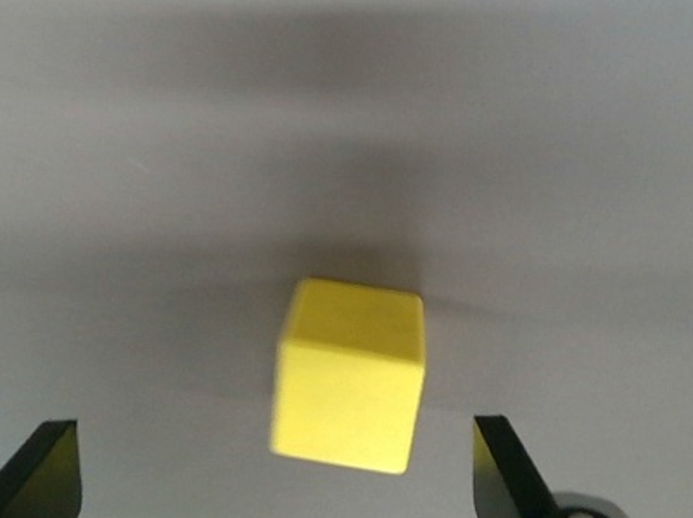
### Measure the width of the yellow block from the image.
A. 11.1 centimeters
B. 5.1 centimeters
B.

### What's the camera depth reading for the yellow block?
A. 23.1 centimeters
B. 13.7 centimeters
A.

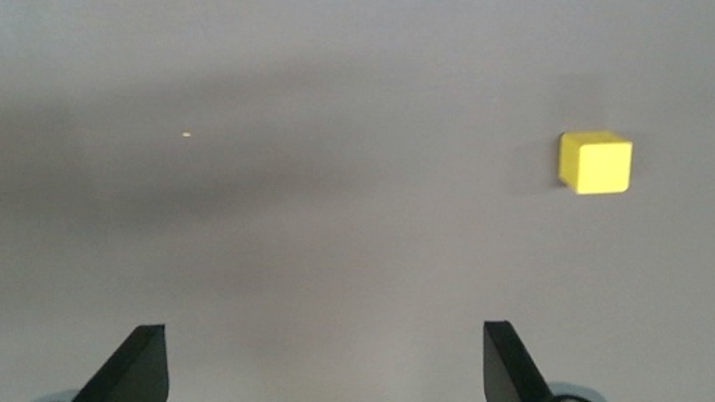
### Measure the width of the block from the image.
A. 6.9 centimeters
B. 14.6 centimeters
A.

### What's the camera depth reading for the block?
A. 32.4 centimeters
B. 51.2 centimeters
B.

